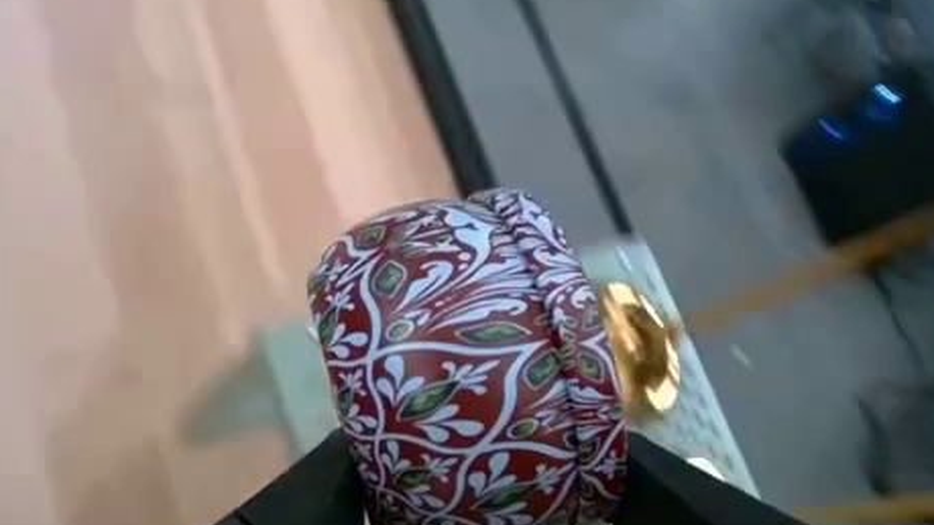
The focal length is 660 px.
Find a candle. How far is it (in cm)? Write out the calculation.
Pixel: (471, 379)
Edge pixels: (339, 415), (609, 343)
Size in pixels = √((609 − 339)² + (415 − 343)²) = 279 px
Physical size ≈ 3.7 cm
Depth = focal length × physical size ÷ size in pixels = 660 × 3.7 ÷ 279 = 8.8 cm
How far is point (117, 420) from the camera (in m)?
0.321
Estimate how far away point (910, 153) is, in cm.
224.8
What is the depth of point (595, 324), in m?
0.088
